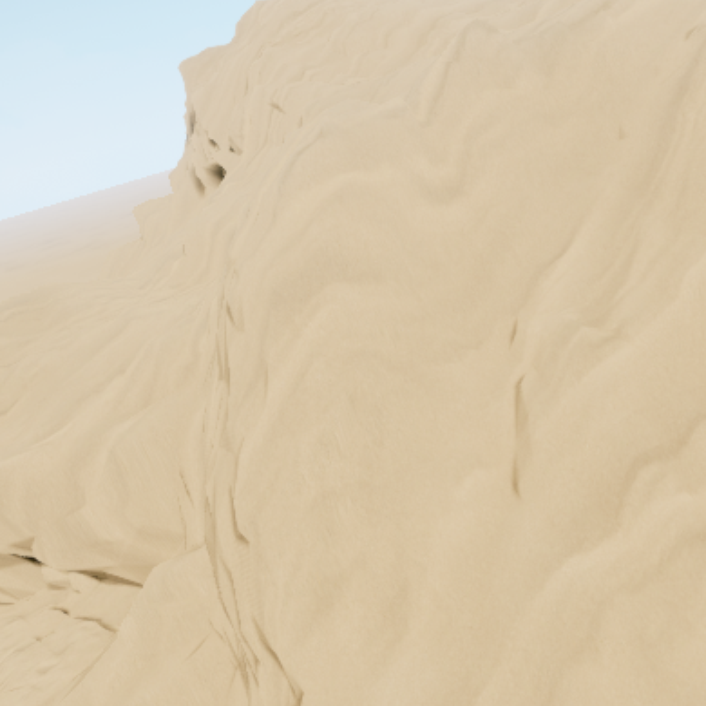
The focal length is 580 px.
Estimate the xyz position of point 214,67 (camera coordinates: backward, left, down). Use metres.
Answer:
(-22.63, 5.57, -11.54)

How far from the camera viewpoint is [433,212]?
30.3 ft

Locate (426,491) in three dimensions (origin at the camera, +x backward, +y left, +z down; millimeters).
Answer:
(-7616, -952, 1749)

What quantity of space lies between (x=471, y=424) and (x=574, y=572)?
2.27 metres

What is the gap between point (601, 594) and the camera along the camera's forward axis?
22.3 feet

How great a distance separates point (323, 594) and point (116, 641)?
20.5 ft

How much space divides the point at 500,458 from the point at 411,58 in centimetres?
1212

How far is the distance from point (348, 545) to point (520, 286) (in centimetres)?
479

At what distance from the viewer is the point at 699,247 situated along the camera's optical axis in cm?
841

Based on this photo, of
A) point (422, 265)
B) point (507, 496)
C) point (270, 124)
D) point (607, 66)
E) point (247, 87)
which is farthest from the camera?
point (247, 87)

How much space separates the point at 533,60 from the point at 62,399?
11729mm

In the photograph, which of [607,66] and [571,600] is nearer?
[571,600]

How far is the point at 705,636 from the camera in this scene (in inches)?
260

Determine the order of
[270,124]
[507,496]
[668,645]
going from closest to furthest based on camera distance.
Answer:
[668,645] → [507,496] → [270,124]

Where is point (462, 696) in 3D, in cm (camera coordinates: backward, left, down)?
(-692, -126, 388)

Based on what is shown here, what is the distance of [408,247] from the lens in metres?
8.75

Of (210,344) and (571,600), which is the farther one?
(210,344)

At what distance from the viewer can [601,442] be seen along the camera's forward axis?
24.3ft

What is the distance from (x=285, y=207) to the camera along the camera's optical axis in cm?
832

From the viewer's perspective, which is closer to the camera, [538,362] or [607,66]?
[538,362]

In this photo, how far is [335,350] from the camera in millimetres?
7593

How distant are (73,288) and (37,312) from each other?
1106 mm

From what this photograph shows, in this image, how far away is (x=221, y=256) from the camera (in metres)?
14.9
